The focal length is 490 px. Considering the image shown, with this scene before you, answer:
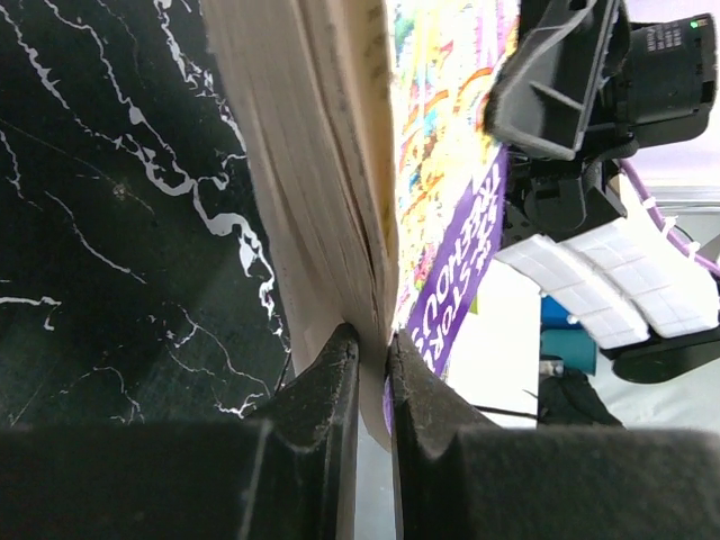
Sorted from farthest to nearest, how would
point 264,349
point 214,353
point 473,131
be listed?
point 264,349
point 214,353
point 473,131

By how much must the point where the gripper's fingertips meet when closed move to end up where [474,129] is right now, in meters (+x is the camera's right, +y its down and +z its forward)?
(0.036, -0.068, 0.019)

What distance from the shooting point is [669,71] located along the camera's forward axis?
271mm

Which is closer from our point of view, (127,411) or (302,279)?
(302,279)

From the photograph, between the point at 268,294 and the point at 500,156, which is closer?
the point at 500,156

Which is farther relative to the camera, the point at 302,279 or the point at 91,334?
the point at 91,334

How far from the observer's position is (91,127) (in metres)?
0.180

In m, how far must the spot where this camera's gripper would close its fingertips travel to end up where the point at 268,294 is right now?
0.160

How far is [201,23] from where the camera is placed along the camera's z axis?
9.23 inches

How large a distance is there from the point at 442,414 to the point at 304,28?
0.245 feet

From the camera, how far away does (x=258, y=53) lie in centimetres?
9.5

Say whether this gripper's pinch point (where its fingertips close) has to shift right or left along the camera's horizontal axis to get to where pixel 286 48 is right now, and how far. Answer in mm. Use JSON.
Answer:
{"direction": "left", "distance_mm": 19}

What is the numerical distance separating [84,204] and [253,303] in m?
0.120

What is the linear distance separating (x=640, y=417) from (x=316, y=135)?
309.1 cm

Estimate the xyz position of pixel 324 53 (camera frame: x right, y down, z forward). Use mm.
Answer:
(-7, -42, 95)

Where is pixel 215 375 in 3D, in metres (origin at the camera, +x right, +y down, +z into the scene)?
(-0.074, 0.054, 0.252)

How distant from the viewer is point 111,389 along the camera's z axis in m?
0.191

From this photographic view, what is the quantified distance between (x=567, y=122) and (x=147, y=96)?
18.7 cm

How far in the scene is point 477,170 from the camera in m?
0.183

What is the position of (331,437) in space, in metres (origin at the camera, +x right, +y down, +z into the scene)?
(-0.004, 0.025, 0.073)

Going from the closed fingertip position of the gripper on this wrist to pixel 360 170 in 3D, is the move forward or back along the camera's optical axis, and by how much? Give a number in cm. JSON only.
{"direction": "back", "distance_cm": 4.1}

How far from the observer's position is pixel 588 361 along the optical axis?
251.3 cm

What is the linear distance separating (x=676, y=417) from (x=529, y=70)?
10.012ft

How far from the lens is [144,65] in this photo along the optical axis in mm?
202

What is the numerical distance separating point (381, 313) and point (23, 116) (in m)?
0.130

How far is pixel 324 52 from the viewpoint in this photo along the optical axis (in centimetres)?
9.4

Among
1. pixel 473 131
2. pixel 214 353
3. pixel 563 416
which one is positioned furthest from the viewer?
pixel 563 416
